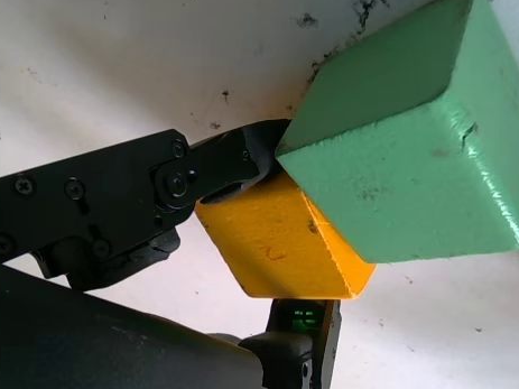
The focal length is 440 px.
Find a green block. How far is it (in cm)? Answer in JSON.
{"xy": [411, 141], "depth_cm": 9.1}
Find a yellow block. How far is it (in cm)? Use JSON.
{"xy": [281, 250], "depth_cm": 13.3}
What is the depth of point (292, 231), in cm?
12.5
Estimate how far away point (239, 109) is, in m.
0.173
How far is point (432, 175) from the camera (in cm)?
9.6
